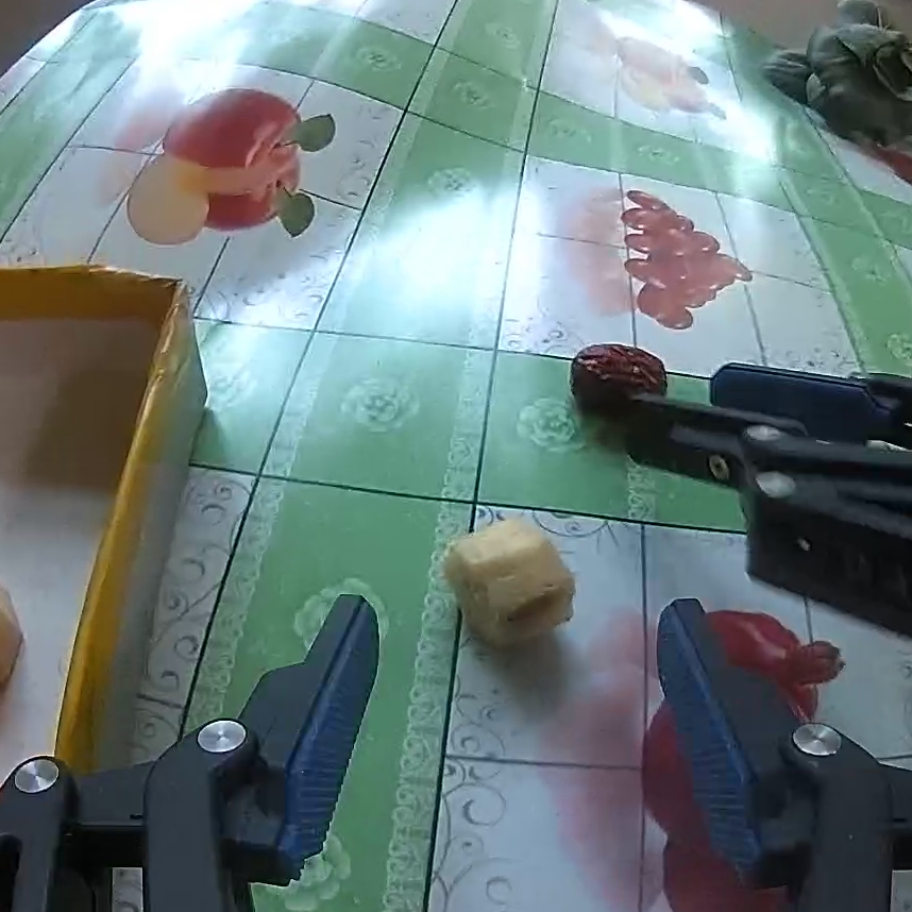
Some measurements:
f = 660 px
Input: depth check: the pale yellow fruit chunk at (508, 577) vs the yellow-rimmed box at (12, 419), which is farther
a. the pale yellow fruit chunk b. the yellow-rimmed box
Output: b
